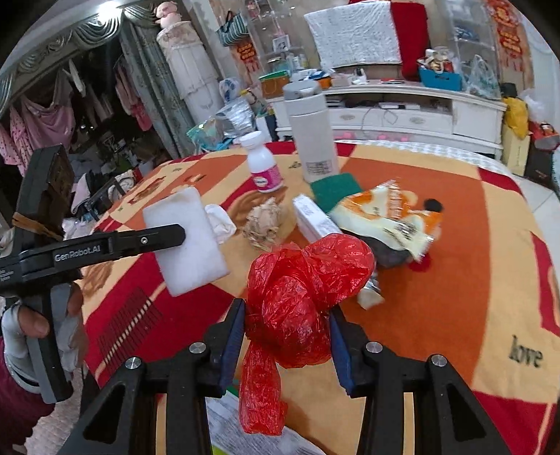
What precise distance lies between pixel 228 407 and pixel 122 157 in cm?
398.8

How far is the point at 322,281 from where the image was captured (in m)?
0.096

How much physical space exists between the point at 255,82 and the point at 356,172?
2.299m

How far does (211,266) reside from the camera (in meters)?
0.175

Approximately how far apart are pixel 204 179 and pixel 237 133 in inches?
71.21

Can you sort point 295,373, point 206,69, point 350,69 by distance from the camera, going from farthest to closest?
point 206,69 → point 350,69 → point 295,373

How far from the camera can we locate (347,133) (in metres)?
1.638

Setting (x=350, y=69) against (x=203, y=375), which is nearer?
(x=203, y=375)

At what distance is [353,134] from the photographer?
161.0 centimetres

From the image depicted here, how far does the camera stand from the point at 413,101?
130.4 centimetres

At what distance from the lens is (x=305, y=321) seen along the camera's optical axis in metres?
0.087

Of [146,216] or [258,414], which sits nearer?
[258,414]

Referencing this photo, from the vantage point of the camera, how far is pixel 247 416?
0.241 ft

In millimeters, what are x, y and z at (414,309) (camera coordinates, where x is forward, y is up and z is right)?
(168, -72, 124)

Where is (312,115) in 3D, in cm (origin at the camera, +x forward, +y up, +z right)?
(29.2, 16.3, 4.6)

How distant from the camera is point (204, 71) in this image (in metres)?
2.006

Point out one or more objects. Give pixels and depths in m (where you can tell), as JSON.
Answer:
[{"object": "pink-labelled white bottle", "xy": [262, 168], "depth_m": 0.374}, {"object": "white cabinet", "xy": [405, 114], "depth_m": 1.271}, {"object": "crumpled red plastic bag", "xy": [297, 292], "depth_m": 0.092}, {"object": "white carton", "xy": [311, 217], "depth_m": 0.237}, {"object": "crumpled paper ball", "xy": [264, 223], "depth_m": 0.274}, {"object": "snack wrapper", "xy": [391, 216]}]

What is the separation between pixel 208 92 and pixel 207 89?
0.164 feet
